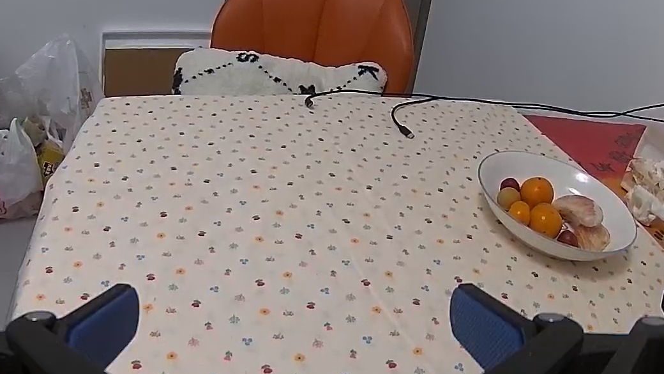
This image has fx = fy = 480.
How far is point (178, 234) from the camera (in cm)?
41.9
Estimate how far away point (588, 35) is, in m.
1.111
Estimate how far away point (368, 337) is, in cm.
33.9
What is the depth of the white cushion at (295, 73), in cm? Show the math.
Real size ~ 47.7 cm
Endpoints: (174, 71), (387, 75)
Size in the image = sqrt((387 - 174)**2 + (75 - 71)**2) = 213 px
Distance from the camera = focal length * real size / size in the image = 480 * 47.7 / 213 = 107.5 cm
